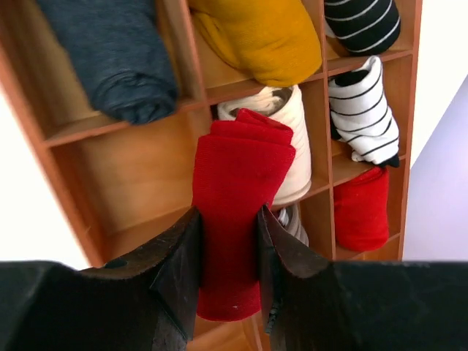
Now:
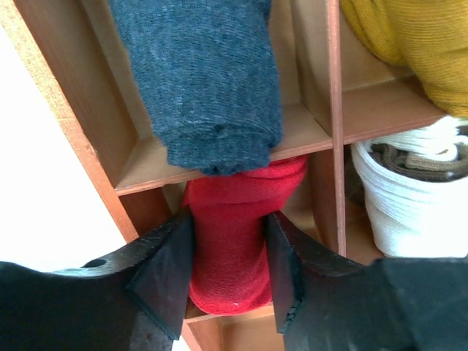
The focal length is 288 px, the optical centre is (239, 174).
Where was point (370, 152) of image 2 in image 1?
[229, 114]
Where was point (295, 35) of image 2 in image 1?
[173, 47]
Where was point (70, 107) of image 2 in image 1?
[11, 72]
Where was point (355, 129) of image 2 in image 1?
[216, 97]
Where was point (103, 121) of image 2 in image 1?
[31, 94]
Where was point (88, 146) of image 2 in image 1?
[22, 103]
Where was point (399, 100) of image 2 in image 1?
[243, 85]
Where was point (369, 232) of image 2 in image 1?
hidden
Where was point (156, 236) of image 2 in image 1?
on the gripper
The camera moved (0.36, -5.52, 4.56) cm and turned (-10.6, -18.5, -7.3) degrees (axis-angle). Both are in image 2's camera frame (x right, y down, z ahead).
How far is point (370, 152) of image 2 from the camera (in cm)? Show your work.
In image 1: (229, 114)
Lens distortion: small
Without the rotation = (229, 114) rotated by (10.6, 18.5, 7.3) degrees = (339, 56)
Parallax in y = 56 - 152 = -96 px
Pixels from centre = 56 - 174 = -118 px
Depth = (focal length * move down - pixels from centre * move ahead) / parallax = (288 * (-5.52) - (-118) * 4.56) / (-96) = (-1589.76 - (-538.08)) / (-96) = -1051.68 / (-96) = 11.0 cm
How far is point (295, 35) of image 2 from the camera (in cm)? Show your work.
In image 1: (173, 47)
Lens distortion: small
Without the rotation = (173, 47) rotated by (10.6, 18.5, 7.3) degrees = (287, -23)
Parallax in y = -23 - 35 = -58 px
Pixels from centre = -23 - 174 = -197 px
Depth = (focal length * move down - pixels from centre * move ahead) / parallax = (288 * (-5.52) - (-197) * 4.56) / (-58) = (-1589.76 - (-898.32)) / (-58) = -691.44 / (-58) = 11.9 cm
